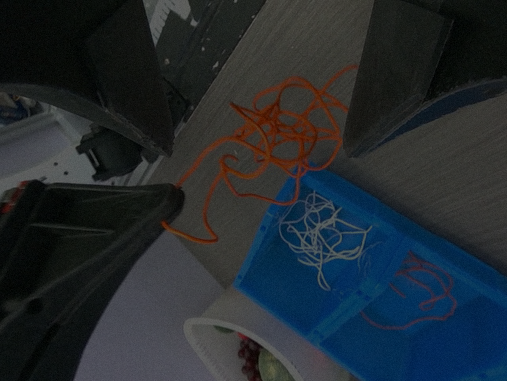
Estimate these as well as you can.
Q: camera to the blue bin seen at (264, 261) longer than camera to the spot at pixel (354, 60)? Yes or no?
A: Yes.
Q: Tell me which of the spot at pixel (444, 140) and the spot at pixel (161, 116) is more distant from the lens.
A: spot at pixel (444, 140)
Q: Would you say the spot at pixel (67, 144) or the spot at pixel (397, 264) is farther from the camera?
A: spot at pixel (67, 144)
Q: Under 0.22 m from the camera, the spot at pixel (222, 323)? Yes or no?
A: No.
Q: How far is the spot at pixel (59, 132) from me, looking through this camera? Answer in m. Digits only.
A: 0.77
